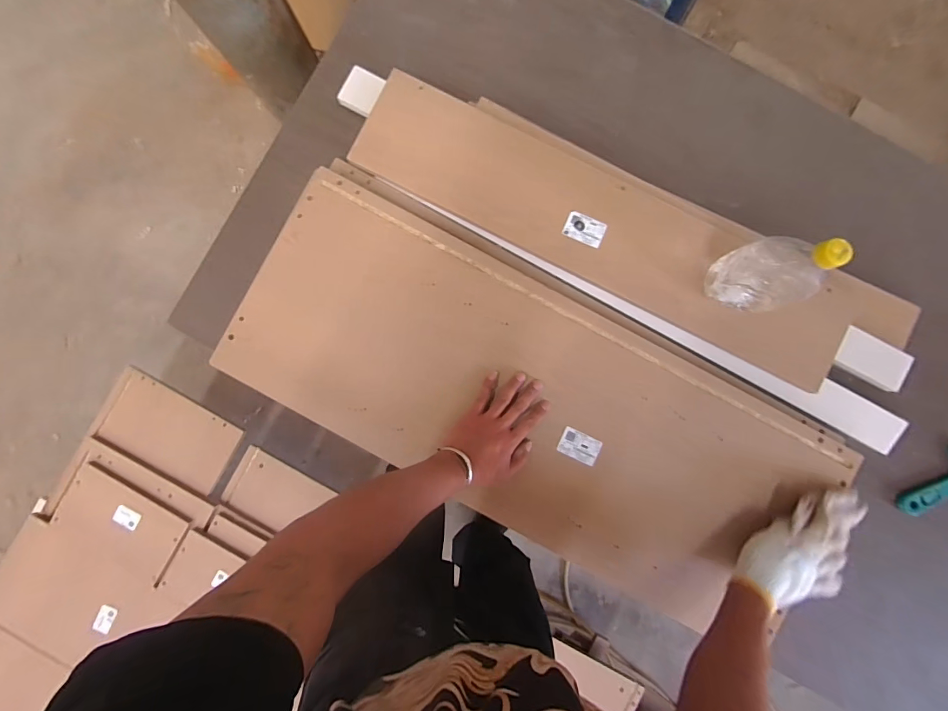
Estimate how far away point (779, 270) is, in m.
0.521
